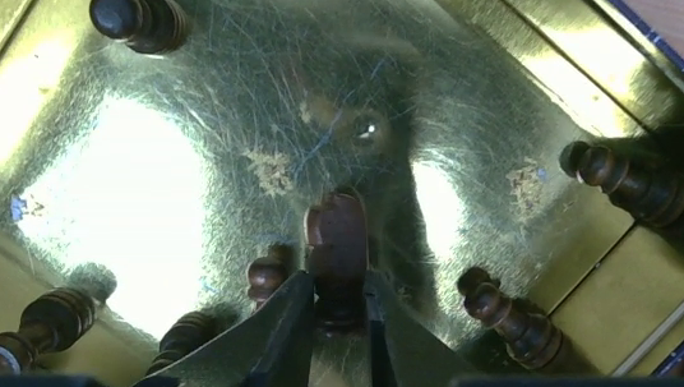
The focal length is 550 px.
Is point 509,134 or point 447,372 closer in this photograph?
point 447,372

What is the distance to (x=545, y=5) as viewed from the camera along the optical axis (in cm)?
12.6

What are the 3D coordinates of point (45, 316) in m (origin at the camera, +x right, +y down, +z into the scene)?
(-0.084, 0.035, 0.157)

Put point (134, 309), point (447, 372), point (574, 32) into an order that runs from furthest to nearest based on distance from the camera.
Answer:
point (134, 309) → point (574, 32) → point (447, 372)

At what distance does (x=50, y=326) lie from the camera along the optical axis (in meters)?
0.16

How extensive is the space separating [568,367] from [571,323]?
0.01 metres

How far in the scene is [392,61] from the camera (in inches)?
6.00

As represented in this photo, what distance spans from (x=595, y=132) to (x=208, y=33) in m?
0.11

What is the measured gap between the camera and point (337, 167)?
0.16 metres

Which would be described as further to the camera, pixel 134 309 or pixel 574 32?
pixel 134 309

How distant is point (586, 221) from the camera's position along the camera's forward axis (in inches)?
6.23

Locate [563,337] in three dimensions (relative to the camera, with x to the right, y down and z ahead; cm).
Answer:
(6.3, 4.1, 15.2)

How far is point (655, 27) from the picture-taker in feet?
0.49

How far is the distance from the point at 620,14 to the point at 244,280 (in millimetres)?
120

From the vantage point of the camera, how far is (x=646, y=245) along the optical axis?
147 millimetres

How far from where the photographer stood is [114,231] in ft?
0.54

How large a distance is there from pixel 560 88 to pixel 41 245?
0.16 meters

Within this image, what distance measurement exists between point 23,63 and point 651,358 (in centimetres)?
17.6

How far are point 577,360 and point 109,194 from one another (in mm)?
139

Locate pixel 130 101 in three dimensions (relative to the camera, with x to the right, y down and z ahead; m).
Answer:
(-0.059, -0.026, 0.156)

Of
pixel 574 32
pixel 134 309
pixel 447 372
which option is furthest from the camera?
pixel 134 309

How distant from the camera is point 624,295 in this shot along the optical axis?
14.2 cm

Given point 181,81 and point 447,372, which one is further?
point 181,81
